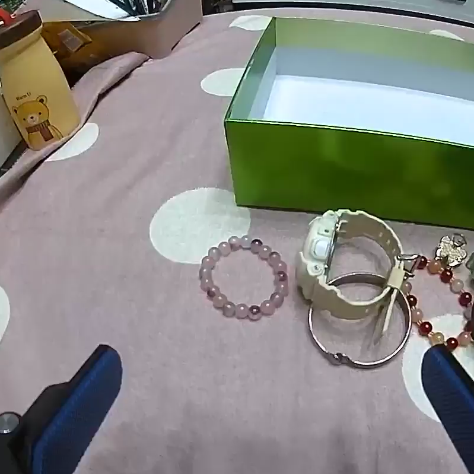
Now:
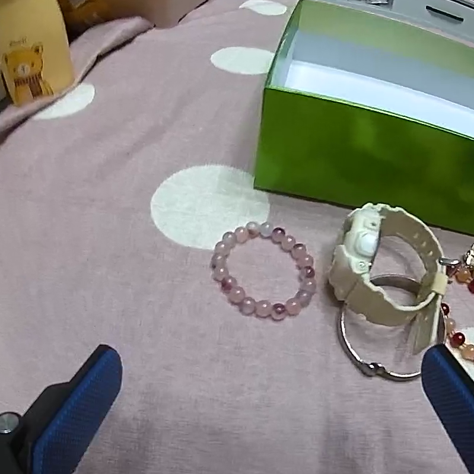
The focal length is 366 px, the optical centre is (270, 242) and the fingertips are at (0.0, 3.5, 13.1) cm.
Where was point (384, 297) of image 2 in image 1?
[338, 295]
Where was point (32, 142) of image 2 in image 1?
[48, 183]
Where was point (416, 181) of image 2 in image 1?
[392, 183]
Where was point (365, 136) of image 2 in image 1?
[332, 151]
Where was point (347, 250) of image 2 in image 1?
[304, 255]
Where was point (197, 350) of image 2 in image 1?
[188, 349]
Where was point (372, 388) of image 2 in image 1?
[339, 375]
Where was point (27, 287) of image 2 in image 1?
[52, 308]
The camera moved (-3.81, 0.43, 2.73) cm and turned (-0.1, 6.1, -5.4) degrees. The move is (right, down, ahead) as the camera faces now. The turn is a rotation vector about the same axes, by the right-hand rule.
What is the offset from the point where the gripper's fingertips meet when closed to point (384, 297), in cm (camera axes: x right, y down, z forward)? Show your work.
In image 1: (338, 295)
Lens distortion: small
Without the rotation = (338, 295) rotated by (0.1, -6.1, 5.4) degrees = (293, 298)
Parallax in x = 293 - 384 = -91 px
Pixels from centre = 293 - 270 = 23 px
Depth = (focal length * move right - pixels from centre * move ahead) / parallax = (366 * (-3.81) - 23 * 2.73) / (-91) = (-1394.46 - 62.79) / (-91) = -1457.25 / (-91) = 16.0 cm
Right of the camera: about 5.2 cm
Down from the camera: about 2.5 cm
From the fingertips = (right, down, depth) - fingertips = (5.2, 2.5, 16.0) - (0.0, 3.5, 13.1) = (5.2, -1.0, 2.9) cm
Between the fingers? no
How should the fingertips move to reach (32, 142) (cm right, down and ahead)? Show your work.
In image 1: (48, 183)
Lens distortion: too large to triangulate
Depth by eye: about 23.5 cm
Right of the camera: about -18.6 cm
Down from the camera: about -7.9 cm
From the fingertips = (right, down, depth) - fingertips = (-18.6, -7.9, 23.5) - (0.0, 3.5, 13.1) = (-18.6, -11.4, 10.4) cm
Between the fingers? no
